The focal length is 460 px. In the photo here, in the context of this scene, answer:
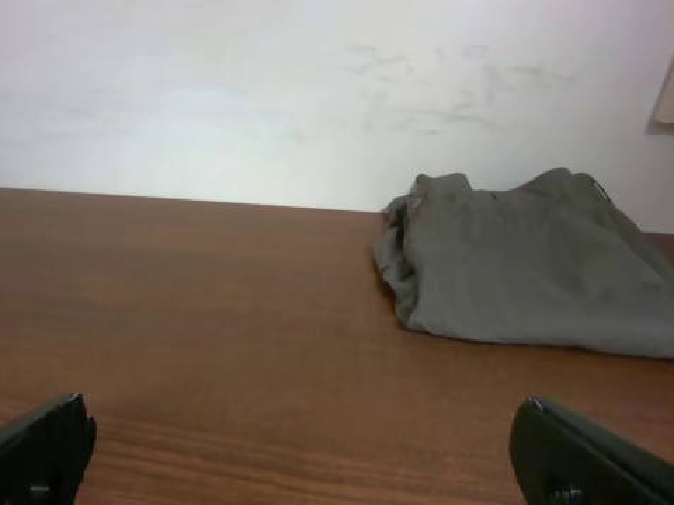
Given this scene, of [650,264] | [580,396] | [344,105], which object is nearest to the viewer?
[580,396]

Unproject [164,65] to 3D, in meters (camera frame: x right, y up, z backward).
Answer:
(-0.216, 0.235, -0.553)

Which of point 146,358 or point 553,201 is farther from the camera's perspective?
point 553,201

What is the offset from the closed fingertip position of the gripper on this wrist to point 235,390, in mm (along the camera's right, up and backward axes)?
(-68, -68, -238)

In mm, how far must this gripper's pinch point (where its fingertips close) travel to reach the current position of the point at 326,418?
236

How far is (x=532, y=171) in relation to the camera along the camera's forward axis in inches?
23.60

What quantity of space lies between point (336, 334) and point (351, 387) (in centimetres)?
6.3

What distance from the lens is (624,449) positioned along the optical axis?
0.071m

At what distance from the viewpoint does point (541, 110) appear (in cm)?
56.3

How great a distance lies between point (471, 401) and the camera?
340 millimetres

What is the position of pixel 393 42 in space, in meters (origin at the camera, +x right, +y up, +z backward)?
(0.065, 0.244, -0.533)

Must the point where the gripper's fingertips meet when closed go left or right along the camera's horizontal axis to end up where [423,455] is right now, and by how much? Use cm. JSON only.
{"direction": "right", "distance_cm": 6.3}

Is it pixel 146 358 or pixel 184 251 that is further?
pixel 184 251

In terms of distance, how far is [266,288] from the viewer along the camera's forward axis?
1.494 feet

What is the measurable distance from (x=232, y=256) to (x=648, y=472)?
1.541 ft

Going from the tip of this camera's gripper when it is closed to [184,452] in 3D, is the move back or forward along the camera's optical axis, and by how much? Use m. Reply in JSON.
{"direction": "forward", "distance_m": 0.188}

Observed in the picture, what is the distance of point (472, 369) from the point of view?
1.216ft

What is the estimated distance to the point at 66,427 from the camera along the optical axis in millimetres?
82

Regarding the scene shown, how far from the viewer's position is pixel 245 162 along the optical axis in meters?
0.610

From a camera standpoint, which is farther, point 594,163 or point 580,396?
point 594,163

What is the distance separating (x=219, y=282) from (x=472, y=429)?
269mm

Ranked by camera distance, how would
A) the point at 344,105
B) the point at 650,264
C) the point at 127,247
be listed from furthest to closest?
the point at 344,105
the point at 127,247
the point at 650,264

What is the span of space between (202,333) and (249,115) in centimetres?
31.3

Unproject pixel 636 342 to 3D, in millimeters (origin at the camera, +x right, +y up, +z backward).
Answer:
(240, -73, -384)

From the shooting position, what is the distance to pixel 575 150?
1.919 ft

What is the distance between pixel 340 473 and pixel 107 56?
0.553 meters

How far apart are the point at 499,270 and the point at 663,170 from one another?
0.327 meters
